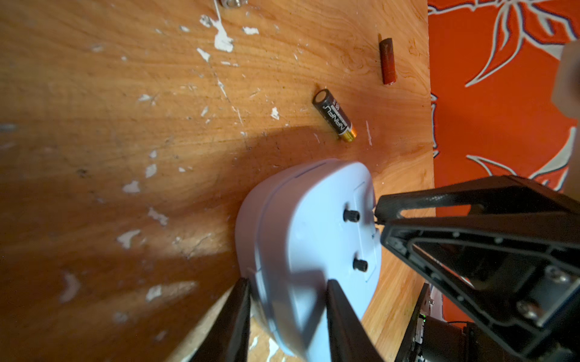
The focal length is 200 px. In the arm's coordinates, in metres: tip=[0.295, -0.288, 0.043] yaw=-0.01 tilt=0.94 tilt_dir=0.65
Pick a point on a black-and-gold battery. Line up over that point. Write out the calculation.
Black-and-gold battery: at (325, 102)
Going straight down, the gripper lands at: (293, 289)
Error right in the image ≈ 0.049 m
Error up in the image ≈ 0.101 m
Image right, in the arm's axes = (cos(yaw), sin(yaw)) = (cos(-0.01), sin(-0.01)) = (1.000, -0.010)
Image up, in the arm's axes = (-sin(yaw), cos(yaw)) = (0.010, 1.000)
Move = error right * image right + error up * image up = 0.049 * (1.000, -0.010) + 0.101 * (0.010, 1.000) = (0.050, 0.101) m
New position = tip + move = (0.295, -0.288) + (0.050, 0.101) = (0.345, -0.187) m
Length of the move = sqrt(0.050^2 + 0.101^2) = 0.113 m
Lined up before moving (within 0.02 m)? 0.113 >= 0.02, so no
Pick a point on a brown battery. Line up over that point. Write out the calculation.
Brown battery: at (385, 46)
Going straight down, the gripper lands at: (293, 289)
Error right in the image ≈ 0.179 m
Error up in the image ≈ 0.204 m
Image right, in the arm's axes = (cos(yaw), sin(yaw)) = (cos(-0.01), sin(-0.01)) = (1.000, -0.010)
Image up, in the arm's axes = (-sin(yaw), cos(yaw)) = (0.010, 1.000)
Move = error right * image right + error up * image up = 0.179 * (1.000, -0.010) + 0.204 * (0.010, 1.000) = (0.181, 0.202) m
New position = tip + move = (0.295, -0.288) + (0.181, 0.202) = (0.476, -0.086) m
Length of the move = sqrt(0.181^2 + 0.202^2) = 0.271 m
Lined up before moving (within 0.02 m)? 0.271 >= 0.02, so no
